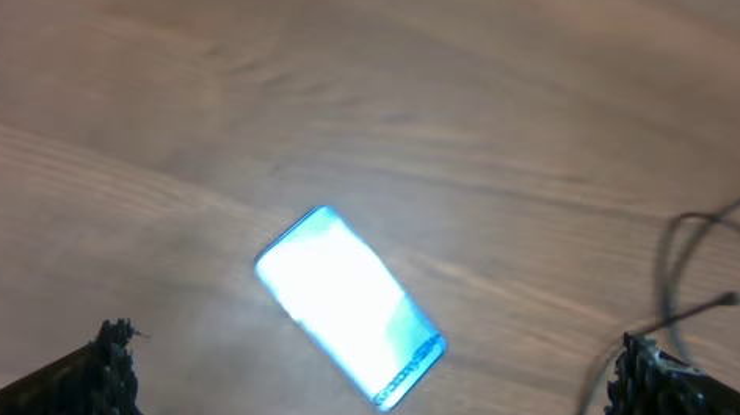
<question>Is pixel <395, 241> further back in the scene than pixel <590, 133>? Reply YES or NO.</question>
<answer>NO</answer>
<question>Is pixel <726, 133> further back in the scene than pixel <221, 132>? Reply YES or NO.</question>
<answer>YES</answer>
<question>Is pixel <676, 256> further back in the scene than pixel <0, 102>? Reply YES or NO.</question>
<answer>YES</answer>
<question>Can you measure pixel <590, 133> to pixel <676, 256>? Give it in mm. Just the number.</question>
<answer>152</answer>
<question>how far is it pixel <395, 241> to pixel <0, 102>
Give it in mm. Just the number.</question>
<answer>321</answer>
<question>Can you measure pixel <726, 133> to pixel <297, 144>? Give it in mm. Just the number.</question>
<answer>487</answer>
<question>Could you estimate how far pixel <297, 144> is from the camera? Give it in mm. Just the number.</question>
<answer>431</answer>
